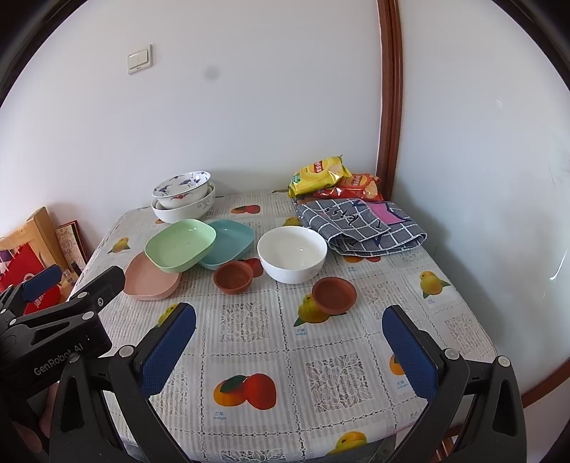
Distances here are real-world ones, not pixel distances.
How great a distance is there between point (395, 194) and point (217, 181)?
633 mm

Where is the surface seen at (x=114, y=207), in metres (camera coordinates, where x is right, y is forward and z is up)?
(-0.675, 0.639, 0.138)

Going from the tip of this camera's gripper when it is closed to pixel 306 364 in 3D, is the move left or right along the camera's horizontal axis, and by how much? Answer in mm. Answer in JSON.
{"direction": "right", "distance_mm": 23}

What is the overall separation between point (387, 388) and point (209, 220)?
0.554 metres

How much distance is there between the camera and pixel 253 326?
0.321 meters

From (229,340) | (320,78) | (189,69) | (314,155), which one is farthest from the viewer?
(314,155)

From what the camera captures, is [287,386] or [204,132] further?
[204,132]

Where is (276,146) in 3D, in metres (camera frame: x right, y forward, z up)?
(-0.041, 0.658, 0.310)

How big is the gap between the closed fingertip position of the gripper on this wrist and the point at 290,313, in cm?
22.6

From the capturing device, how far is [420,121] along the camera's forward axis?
1.672ft

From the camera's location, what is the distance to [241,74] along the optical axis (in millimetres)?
503

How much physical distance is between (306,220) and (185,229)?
10.87 inches

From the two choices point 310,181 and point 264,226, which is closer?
point 264,226

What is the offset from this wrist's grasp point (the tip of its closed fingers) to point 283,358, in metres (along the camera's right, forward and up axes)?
(-0.009, 0.149, -0.125)

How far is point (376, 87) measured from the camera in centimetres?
57.4

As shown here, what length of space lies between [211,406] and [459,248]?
0.642 m

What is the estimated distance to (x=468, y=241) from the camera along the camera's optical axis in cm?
42.6

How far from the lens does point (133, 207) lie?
26.02 inches

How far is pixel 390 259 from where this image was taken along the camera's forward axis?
434 mm

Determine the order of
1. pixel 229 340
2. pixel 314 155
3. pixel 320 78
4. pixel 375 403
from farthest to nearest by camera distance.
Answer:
pixel 314 155, pixel 320 78, pixel 229 340, pixel 375 403

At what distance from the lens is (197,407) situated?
0.210m

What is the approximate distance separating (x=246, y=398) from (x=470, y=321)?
1.321 feet

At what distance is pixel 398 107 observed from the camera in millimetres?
567

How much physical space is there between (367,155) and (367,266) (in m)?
0.493

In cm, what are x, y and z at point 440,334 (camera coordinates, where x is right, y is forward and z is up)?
(25.1, 27.8, -15.3)

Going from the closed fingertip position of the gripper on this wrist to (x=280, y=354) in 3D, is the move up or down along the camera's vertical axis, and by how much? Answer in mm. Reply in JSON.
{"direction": "down", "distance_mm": 121}

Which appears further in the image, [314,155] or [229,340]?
[314,155]
